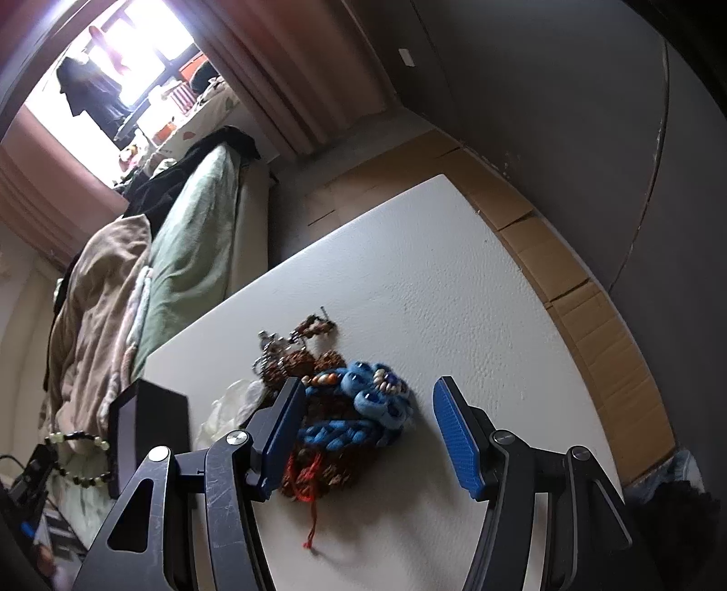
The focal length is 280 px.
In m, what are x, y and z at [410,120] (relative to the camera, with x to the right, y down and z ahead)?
(0.211, -0.941, 1.126)

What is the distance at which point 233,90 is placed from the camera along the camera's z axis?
963 millimetres

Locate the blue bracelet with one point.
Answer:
(363, 409)

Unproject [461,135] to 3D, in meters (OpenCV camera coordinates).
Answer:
(0.347, -0.654, 0.841)

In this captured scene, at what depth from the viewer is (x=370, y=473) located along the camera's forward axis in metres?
0.131

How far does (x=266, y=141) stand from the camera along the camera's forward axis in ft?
4.033

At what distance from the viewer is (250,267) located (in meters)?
0.738

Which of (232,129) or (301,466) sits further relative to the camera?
(232,129)

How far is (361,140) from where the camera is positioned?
121.3 cm

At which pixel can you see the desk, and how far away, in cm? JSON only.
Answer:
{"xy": [454, 282], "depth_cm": 15.8}

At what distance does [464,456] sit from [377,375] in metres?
0.061

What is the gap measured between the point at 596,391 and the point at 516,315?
489 millimetres

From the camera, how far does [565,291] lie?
0.518 metres

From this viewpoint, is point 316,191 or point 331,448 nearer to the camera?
point 331,448

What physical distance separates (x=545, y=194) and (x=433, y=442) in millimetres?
698

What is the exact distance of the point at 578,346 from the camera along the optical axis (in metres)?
0.458

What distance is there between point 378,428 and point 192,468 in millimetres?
85

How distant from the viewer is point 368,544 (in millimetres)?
111

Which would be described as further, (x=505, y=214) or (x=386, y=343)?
(x=505, y=214)
